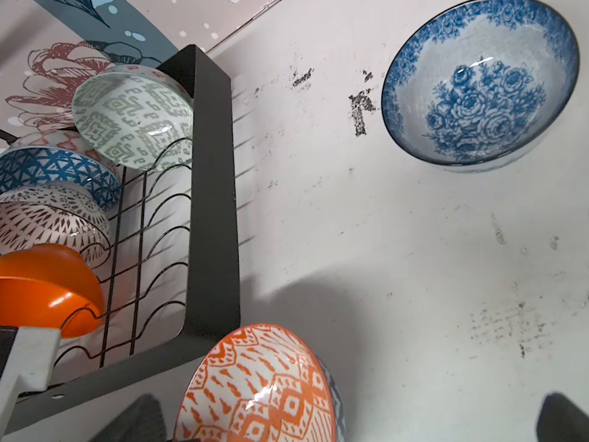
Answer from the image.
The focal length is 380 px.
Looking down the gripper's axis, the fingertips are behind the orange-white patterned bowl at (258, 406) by 5 in.
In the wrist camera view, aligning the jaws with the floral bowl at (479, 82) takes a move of 4 in to the right and 1 in up.
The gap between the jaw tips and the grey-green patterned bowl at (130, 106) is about 17 in.
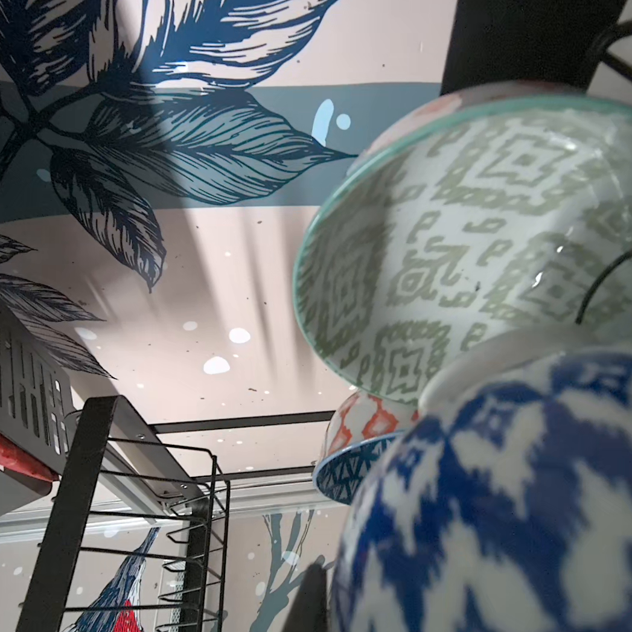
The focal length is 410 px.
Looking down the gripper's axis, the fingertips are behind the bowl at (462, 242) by 4 in.
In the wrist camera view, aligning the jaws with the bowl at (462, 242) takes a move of 2 in to the right and 2 in up.
